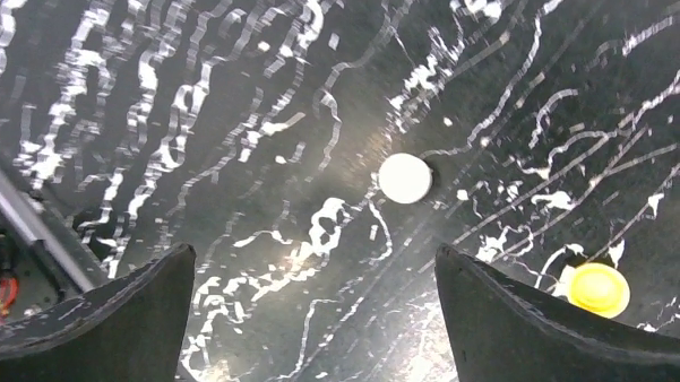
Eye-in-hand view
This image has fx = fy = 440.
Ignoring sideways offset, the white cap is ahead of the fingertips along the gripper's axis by 0.118 m.
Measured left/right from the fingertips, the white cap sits 0.056 m right.
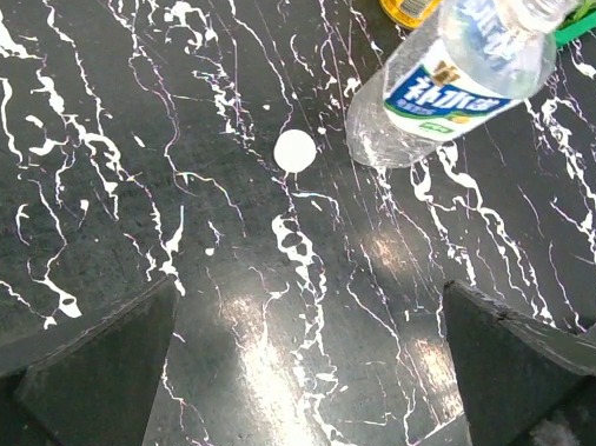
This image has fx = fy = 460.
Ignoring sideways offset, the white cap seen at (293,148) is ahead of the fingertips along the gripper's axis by 0.201 m.
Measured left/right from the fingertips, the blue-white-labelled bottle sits 0.090 m right.
